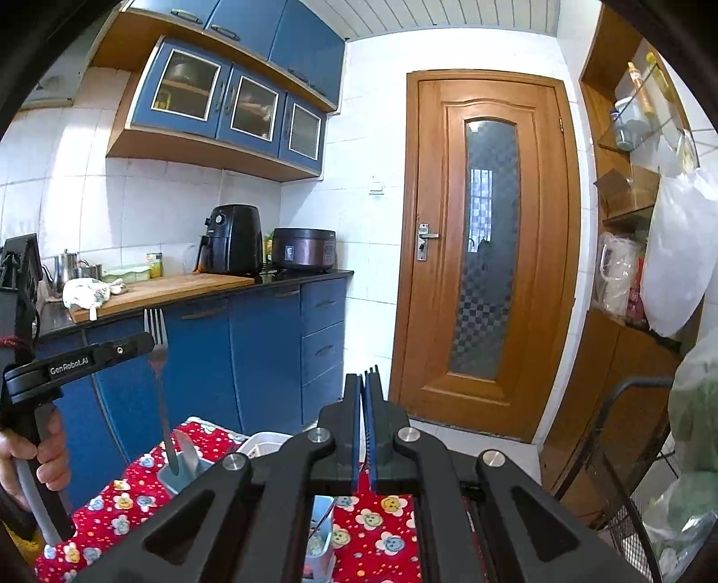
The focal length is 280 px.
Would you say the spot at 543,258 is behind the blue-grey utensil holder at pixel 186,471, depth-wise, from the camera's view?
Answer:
yes
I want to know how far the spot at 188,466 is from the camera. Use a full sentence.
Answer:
The spot at 188,466 lies at roughly 9.5 in from the camera.
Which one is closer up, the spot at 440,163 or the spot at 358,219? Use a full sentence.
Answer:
Of the spot at 440,163 and the spot at 358,219, the camera is closer to the spot at 440,163.
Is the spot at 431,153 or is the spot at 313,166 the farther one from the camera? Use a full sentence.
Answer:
Between the spot at 431,153 and the spot at 313,166, the object deeper in the scene is the spot at 313,166.
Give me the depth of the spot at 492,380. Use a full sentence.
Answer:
The estimated depth of the spot at 492,380 from the camera is 48.5 in.
